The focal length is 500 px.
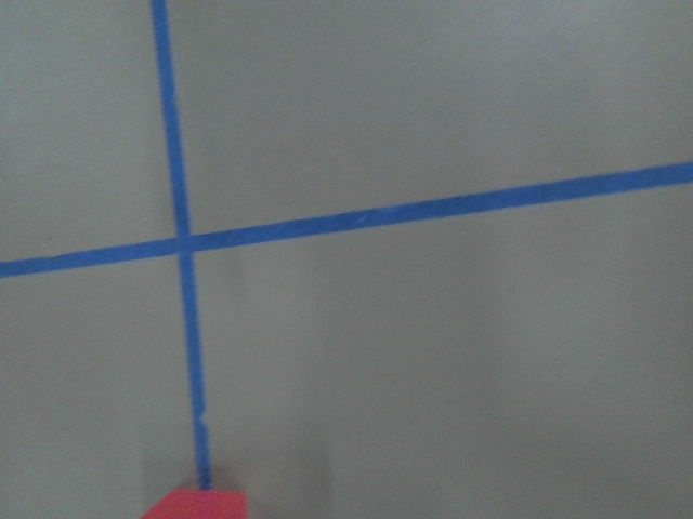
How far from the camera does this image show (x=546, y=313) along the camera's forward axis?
0.26 m

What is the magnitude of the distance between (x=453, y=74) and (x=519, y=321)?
0.446 feet

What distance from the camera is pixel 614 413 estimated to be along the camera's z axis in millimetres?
255

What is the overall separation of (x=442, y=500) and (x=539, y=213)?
6.48 inches

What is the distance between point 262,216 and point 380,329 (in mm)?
94

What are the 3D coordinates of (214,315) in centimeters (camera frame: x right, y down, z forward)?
(-7.9, 3.5, 30.0)

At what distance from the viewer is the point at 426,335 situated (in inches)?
10.78

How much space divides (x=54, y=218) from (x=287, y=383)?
0.18 metres

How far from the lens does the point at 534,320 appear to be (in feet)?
0.86

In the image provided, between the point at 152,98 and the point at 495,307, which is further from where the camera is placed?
the point at 152,98

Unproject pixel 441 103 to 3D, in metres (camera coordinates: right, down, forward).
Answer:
(0.051, -0.083, 0.267)

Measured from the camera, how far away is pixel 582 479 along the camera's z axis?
25.9 cm

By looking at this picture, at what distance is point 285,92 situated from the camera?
11.26 inches

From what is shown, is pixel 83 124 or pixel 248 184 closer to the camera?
pixel 248 184

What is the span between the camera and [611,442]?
0.839 ft

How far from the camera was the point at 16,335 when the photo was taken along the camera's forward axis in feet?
1.09

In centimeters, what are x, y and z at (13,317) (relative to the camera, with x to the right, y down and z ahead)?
(-22.2, 4.0, 33.2)

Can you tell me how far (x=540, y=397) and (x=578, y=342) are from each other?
3.5 cm

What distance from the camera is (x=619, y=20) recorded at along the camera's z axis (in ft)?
0.81

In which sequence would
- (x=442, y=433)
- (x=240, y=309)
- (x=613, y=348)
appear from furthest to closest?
(x=240, y=309) → (x=442, y=433) → (x=613, y=348)

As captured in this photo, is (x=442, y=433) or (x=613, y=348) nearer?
(x=613, y=348)

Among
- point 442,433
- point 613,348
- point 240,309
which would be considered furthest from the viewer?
point 240,309

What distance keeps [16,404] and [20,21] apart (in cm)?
25.4
